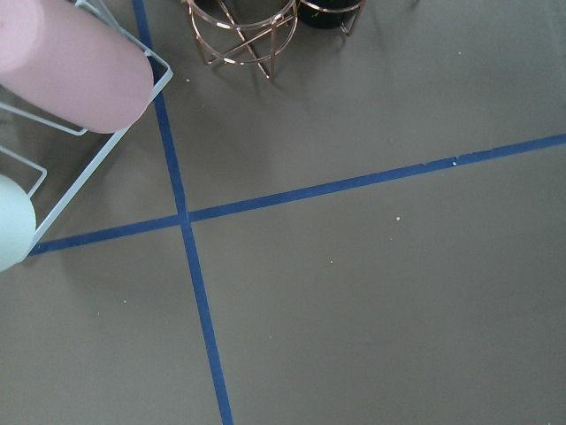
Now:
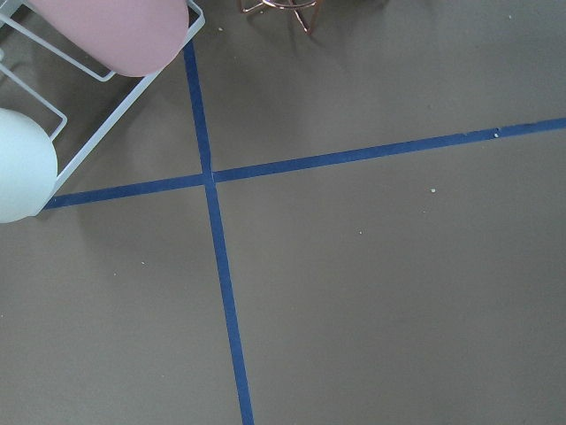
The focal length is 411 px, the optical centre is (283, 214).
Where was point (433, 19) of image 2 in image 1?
[387, 58]
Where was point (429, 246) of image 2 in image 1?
[396, 272]
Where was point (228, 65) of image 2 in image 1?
[198, 112]
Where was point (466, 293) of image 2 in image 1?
[435, 315]
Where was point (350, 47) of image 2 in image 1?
[311, 89]
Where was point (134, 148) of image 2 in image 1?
[113, 194]
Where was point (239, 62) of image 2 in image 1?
[207, 109]
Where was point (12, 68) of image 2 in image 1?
out of view
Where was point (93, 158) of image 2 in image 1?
[74, 205]
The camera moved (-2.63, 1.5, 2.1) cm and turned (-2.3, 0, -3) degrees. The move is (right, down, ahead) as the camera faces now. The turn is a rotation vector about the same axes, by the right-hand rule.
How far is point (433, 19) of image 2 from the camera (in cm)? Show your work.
In image 1: (387, 58)
Lens distortion: small
Without the rotation = (387, 58) rotated by (2.3, 0, 3) degrees = (397, 45)
Disparity in x = 397 - 433 = -36 px
Pixels from centre = 397 - 283 = 114 px
Depth = (focal length * move right - pixels from centre * move ahead) / disparity = (411 * (-2.63) - 114 * 2.1) / (-36) = (-1080.93 - 239.4) / (-36) = -1320.33 / (-36) = 36.7 cm
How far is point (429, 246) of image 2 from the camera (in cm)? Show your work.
In image 1: (396, 272)
Lens distortion: small
Without the rotation = (396, 272) rotated by (2.3, 0, 3) degrees = (393, 261)
Disparity in x = 393 - 429 = -36 px
Pixels from centre = 393 - 283 = 110 px
Depth = (focal length * move right - pixels from centre * move ahead) / disparity = (411 * (-2.63) - 110 * 2.1) / (-36) = (-1080.93 - 231) / (-36) = -1311.93 / (-36) = 36.4 cm
